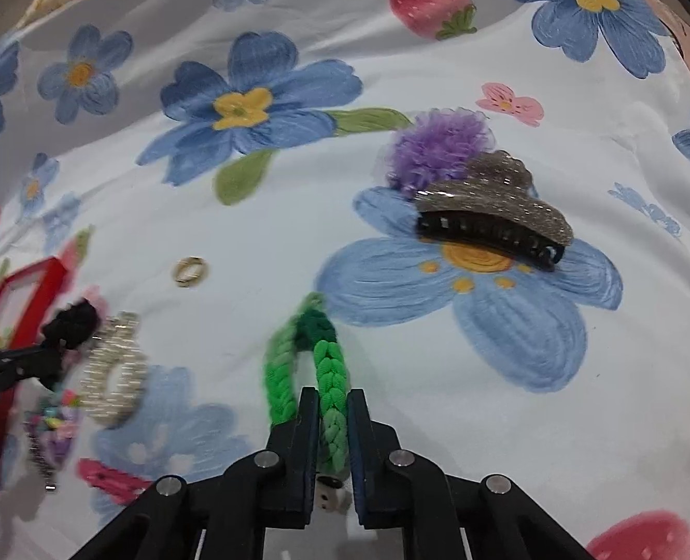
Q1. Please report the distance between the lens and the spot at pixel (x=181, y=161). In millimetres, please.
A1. Its depth is about 300 millimetres.

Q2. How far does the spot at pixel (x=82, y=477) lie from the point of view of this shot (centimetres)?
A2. 11.3 centimetres from the camera.

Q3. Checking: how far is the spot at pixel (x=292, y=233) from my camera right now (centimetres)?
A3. 20.2 centimetres from the camera.

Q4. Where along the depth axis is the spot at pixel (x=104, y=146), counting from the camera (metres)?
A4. Maybe 0.351 metres.

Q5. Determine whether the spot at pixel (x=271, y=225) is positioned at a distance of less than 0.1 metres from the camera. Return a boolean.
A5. false

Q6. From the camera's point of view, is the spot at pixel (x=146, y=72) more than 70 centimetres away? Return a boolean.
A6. false

